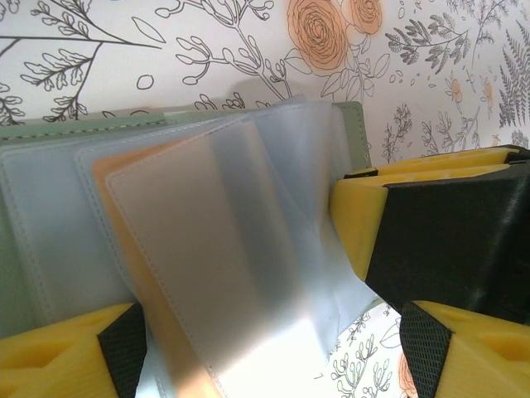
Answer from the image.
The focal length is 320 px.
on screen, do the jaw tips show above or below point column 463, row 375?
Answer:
In the picture, the jaw tips are above point column 463, row 375.
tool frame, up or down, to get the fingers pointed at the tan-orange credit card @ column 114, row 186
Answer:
It's up.
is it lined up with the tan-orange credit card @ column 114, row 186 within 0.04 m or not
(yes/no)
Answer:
no
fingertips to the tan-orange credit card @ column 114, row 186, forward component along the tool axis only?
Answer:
About 0.014 m along the axis.
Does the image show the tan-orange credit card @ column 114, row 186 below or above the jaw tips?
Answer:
In the image, the tan-orange credit card @ column 114, row 186 is above the jaw tips.
